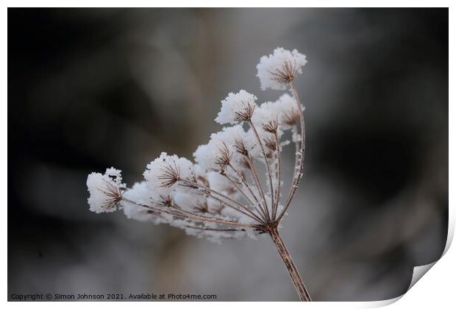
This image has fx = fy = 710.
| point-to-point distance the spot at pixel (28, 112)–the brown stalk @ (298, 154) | 13 cm |
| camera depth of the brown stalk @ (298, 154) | 23 cm |
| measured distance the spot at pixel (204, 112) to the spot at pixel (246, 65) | 3 cm |
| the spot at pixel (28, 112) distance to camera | 30 cm |
